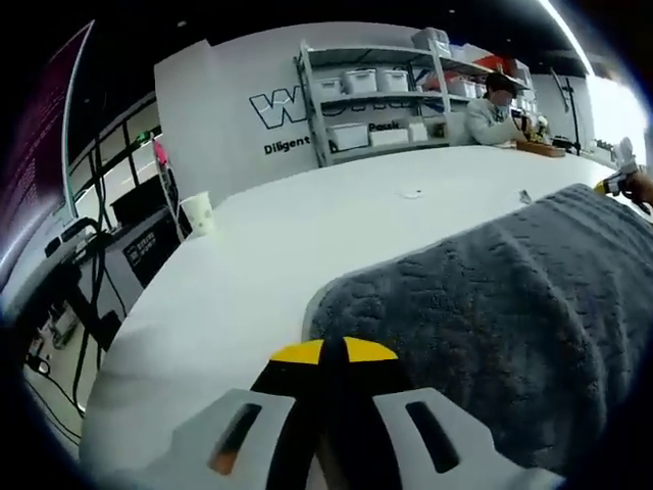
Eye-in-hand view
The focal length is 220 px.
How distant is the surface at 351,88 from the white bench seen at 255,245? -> About 202.1 cm.
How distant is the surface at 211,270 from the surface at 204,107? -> About 252.9 cm.
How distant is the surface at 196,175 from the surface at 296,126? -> About 127.6 cm.
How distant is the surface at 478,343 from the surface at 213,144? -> About 263.7 cm.
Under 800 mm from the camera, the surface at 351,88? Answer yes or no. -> No.
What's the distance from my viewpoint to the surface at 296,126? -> It's roughly 220.3 cm from the lens.
